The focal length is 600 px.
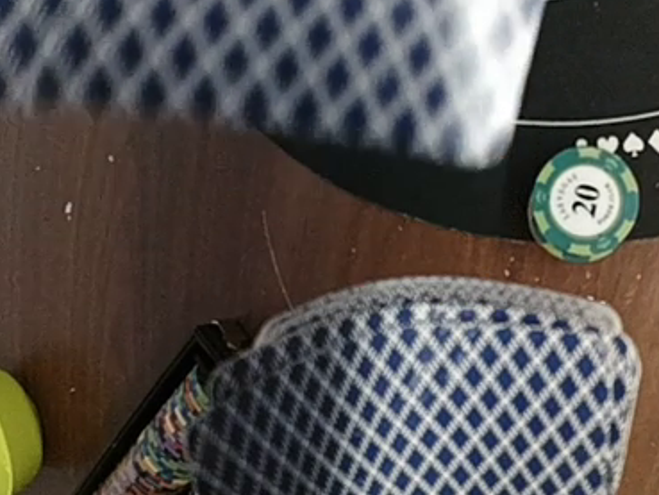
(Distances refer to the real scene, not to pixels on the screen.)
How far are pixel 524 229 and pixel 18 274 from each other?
372mm

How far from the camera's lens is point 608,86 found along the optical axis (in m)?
0.222

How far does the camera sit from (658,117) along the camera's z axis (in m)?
0.214

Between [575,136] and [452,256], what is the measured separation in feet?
0.249

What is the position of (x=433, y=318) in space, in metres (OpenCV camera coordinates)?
(0.012, 0.008, 0.069)

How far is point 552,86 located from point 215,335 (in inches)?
7.88

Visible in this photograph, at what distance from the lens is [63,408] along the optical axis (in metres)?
0.413

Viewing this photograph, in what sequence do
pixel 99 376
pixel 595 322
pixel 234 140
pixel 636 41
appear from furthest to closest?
pixel 99 376
pixel 234 140
pixel 636 41
pixel 595 322

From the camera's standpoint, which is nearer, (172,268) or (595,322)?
(595,322)

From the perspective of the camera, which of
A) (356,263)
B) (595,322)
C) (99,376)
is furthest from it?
(99,376)

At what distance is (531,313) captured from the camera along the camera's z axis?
0.067m

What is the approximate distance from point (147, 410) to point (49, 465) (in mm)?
190

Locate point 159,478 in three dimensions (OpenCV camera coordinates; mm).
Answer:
(-96, 124, 307)

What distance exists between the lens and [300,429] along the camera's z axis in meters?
0.070

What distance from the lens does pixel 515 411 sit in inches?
2.64

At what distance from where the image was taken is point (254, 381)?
0.069m

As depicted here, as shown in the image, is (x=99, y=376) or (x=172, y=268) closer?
(x=172, y=268)

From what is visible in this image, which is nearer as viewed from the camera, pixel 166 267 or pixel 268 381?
pixel 268 381

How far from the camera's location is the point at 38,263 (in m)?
0.410

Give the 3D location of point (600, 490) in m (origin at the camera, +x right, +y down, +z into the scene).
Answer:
(0.033, 0.031, 0.066)

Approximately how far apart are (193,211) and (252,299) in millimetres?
61

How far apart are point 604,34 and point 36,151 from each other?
37.7 cm

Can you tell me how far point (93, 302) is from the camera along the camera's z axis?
382mm
